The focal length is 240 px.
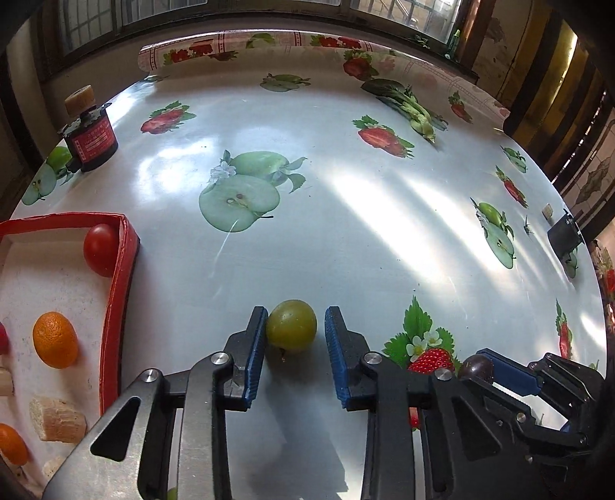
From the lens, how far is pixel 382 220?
0.577 feet

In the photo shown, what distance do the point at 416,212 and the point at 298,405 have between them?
17.5 cm

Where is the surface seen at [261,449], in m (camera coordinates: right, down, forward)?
(-0.018, 0.103, 0.091)

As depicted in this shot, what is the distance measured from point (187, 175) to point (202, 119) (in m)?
0.10

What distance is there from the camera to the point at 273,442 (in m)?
0.09

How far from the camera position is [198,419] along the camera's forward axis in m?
0.05

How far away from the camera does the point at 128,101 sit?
0.26 metres

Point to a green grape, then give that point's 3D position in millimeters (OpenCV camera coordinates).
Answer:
(292, 326), at (-1, 35, 108)

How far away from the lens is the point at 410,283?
15.1 centimetres

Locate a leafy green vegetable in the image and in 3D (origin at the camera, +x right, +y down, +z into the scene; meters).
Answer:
(408, 106), at (0.175, -0.228, 0.288)

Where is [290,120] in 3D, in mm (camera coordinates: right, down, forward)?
(-6, -150, 241)

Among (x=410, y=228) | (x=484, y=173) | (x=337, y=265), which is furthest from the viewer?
(x=484, y=173)

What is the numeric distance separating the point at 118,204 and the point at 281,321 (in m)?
0.17

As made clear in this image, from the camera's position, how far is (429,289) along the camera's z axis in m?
0.15

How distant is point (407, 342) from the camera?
129 millimetres

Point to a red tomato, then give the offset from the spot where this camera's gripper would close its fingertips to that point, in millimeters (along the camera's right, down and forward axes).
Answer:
(101, 250), offset (-118, -36, -22)

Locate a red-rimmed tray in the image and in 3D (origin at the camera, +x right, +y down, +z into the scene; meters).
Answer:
[119, 277], at (-0.096, 0.014, 0.103)

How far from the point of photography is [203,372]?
70mm

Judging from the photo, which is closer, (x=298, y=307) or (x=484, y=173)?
(x=298, y=307)

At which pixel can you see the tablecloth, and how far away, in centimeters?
(346, 231), 16.7 centimeters

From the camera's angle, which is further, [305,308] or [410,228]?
[410,228]

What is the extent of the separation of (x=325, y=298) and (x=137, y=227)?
5.73 inches

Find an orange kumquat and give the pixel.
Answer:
[55, 339]
